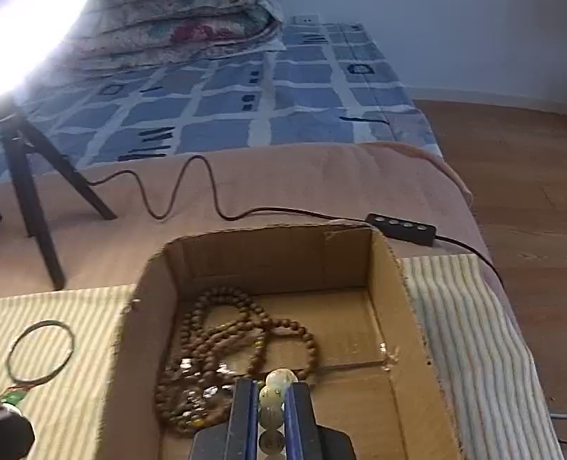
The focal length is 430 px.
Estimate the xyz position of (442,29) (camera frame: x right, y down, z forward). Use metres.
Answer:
(0.600, -0.771, 1.433)

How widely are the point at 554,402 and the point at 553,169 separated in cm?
85.8

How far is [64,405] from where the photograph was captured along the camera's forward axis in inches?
10.66

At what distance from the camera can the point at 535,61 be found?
1.440 m

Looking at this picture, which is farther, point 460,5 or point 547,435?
point 460,5

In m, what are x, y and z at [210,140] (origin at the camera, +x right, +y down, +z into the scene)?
(-0.109, -0.137, 0.639)

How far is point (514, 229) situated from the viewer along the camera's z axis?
92.6 centimetres

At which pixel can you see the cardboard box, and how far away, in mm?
(404, 355), 251 mm

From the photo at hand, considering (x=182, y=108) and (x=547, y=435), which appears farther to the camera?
(x=182, y=108)

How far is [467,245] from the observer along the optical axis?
1.330 ft

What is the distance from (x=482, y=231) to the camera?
0.925m

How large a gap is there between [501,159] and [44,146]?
1.235 metres

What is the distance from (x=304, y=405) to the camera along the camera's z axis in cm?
10.7

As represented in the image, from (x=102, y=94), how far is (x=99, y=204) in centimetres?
60.6

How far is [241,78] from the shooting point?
0.900 m

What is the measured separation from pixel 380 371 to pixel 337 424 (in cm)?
5.0

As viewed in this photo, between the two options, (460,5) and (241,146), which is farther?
(460,5)

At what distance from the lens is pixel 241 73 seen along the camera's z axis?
3.070ft
